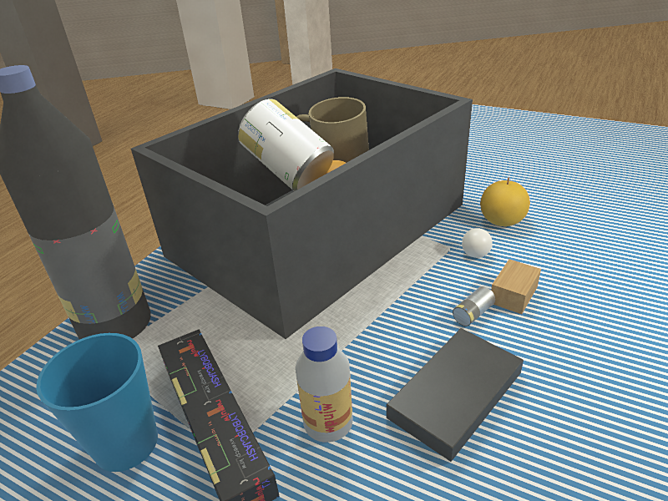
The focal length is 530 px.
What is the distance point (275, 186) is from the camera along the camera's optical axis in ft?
2.845

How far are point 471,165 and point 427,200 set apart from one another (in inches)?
9.36

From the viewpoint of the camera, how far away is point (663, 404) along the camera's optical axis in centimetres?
51.7

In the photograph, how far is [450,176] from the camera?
2.529ft

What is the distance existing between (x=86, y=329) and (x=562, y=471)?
1.689ft

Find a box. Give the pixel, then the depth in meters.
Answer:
(454, 392), 0.516 meters

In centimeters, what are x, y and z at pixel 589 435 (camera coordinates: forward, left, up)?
(49.5, -23.8, -17.2)

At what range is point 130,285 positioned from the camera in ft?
2.005

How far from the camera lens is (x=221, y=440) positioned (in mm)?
473

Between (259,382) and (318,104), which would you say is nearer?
(259,382)

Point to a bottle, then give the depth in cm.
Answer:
(68, 211), 52.1 cm

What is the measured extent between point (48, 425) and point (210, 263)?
9.65 inches

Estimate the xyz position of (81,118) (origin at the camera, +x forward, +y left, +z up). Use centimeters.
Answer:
(263.7, 125.4, 65.3)

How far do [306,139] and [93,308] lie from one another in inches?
12.39

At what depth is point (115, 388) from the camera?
51.7 cm

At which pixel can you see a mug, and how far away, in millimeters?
(341, 133), 730 millimeters

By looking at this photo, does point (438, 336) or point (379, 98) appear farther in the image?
point (379, 98)

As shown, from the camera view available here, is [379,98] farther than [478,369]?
Yes

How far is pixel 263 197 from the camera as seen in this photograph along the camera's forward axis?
2.806 ft

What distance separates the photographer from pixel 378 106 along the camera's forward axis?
0.843 meters
